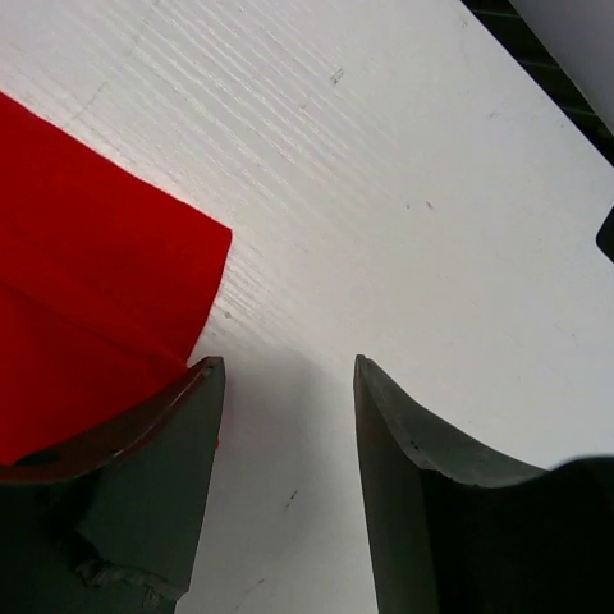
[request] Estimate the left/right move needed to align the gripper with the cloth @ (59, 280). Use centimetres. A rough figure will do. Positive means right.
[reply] -7
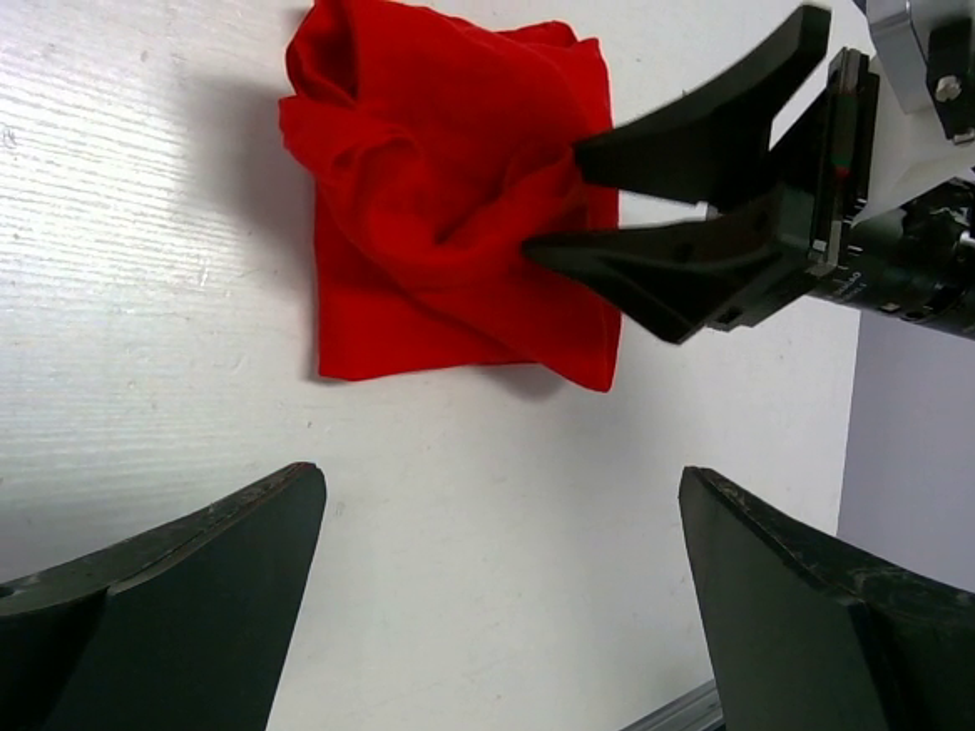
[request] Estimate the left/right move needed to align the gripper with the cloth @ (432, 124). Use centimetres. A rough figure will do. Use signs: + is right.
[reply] -3
